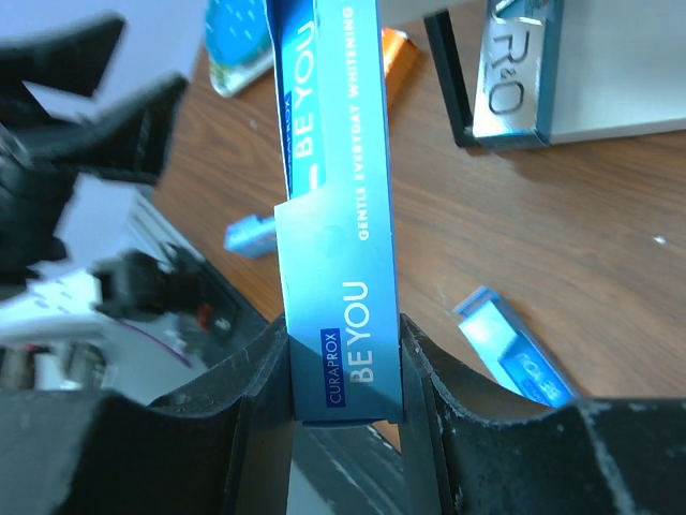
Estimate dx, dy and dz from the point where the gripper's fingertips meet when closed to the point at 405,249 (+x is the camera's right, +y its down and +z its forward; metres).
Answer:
(0.057, -0.033, 0.284)

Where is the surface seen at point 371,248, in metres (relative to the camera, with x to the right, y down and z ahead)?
(0.005, -0.004, 0.116)

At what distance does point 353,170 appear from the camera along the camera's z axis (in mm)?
115

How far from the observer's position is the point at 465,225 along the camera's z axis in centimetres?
39.5

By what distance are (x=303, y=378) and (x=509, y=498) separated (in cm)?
7.1

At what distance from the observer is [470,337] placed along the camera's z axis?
0.351 meters

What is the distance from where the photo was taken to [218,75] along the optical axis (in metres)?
0.641

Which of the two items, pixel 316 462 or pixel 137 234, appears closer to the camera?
pixel 316 462

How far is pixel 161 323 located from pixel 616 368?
668mm

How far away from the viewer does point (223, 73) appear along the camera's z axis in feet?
2.091

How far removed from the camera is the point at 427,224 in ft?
1.377

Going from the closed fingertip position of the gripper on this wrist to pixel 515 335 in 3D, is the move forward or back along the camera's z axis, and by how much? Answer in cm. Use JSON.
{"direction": "forward", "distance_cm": 18.0}

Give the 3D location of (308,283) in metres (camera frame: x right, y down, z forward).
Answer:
(-0.012, 0.005, 0.118)

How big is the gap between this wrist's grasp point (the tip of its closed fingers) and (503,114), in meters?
0.233

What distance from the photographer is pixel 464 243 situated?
39.4 centimetres

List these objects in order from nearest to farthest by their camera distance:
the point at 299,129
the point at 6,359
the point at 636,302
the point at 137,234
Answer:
the point at 299,129 < the point at 636,302 < the point at 137,234 < the point at 6,359

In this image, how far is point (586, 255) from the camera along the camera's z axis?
329mm

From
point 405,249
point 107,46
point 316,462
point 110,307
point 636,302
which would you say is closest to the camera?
point 636,302

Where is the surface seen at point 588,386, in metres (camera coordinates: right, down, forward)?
(0.184, 0.095, 0.323)

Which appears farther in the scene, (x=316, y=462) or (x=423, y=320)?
(x=316, y=462)

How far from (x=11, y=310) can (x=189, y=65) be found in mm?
485

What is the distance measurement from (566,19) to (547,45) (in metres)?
0.048

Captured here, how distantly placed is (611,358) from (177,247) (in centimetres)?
62.8

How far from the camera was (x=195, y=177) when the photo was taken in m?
0.693

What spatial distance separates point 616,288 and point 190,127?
2.189 feet

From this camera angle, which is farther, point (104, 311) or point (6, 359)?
point (6, 359)

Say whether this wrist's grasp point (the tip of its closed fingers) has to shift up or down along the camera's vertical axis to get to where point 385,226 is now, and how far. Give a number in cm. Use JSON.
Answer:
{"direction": "up", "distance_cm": 2.8}
